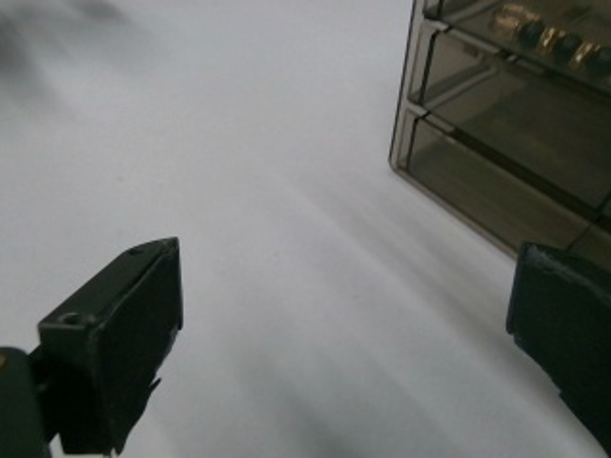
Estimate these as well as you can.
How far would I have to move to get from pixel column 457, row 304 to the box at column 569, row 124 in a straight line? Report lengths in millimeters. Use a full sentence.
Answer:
The distance of pixel column 457, row 304 from the box at column 569, row 124 is about 69 millimeters.
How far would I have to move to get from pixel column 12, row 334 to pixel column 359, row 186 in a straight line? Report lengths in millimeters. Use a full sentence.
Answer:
The distance of pixel column 12, row 334 from pixel column 359, row 186 is about 151 millimeters.
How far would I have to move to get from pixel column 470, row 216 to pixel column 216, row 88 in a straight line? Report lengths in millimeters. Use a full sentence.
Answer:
The distance of pixel column 470, row 216 from pixel column 216, row 88 is about 164 millimeters.
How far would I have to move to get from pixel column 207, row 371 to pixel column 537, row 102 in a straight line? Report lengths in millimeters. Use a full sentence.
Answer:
The distance of pixel column 207, row 371 from pixel column 537, row 102 is about 135 millimeters.
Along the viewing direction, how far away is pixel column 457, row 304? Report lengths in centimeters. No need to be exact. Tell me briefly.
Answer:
Pixel column 457, row 304 is at a depth of 15 centimeters.
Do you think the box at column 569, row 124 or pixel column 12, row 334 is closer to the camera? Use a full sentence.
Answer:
Comparing how far the box at column 569, row 124 and pixel column 12, row 334 are from the camera, the nearer is the box at column 569, row 124.
